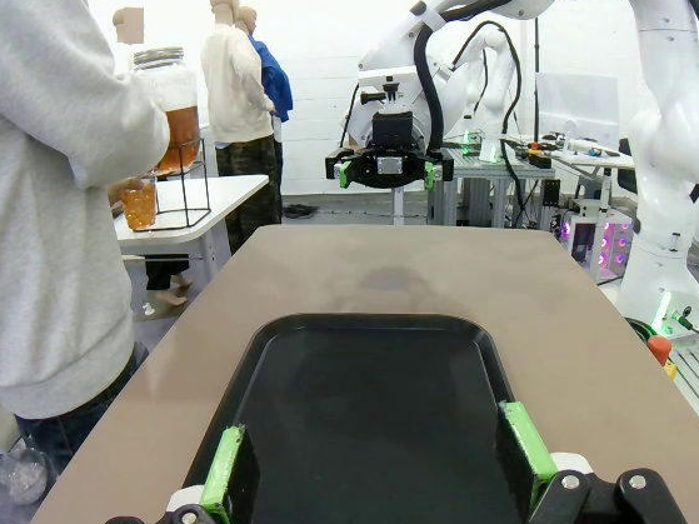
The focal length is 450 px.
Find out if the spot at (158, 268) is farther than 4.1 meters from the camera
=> no
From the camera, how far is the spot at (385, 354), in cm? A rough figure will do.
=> approx. 48 centimeters
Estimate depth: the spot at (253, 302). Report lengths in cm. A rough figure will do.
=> approx. 60 centimeters
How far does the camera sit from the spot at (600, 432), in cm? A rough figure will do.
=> approx. 34 centimeters
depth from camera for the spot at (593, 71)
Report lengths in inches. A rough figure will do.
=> approx. 151 inches
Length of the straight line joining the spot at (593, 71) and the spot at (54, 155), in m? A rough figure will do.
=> approx. 4.75 meters
